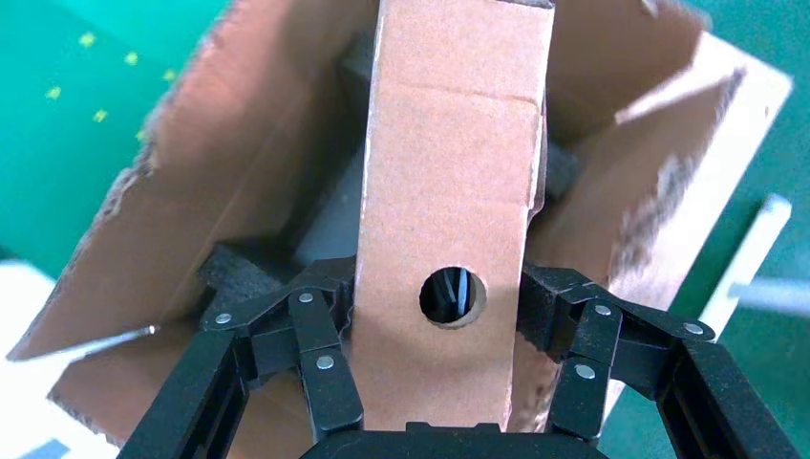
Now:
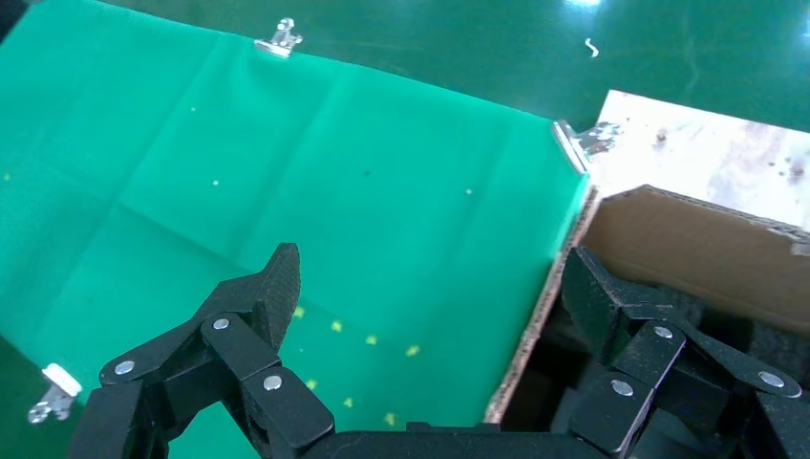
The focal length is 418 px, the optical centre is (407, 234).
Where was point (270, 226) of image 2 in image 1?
out of view
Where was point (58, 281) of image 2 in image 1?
out of view
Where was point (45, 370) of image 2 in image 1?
out of view
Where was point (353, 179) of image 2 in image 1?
out of view
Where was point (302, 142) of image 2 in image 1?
out of view
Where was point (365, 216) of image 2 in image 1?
out of view
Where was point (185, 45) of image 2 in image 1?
out of view
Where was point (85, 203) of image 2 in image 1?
out of view
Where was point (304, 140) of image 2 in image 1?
out of view
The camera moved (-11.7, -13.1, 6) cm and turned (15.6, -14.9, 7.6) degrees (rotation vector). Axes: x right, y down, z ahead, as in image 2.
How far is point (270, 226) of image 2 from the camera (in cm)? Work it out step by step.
In image 1: out of view, so can't triangulate
Estimated depth ~ 56.9 cm
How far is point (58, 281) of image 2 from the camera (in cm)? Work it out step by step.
In image 1: out of view, so can't triangulate
Estimated depth ~ 64.3 cm
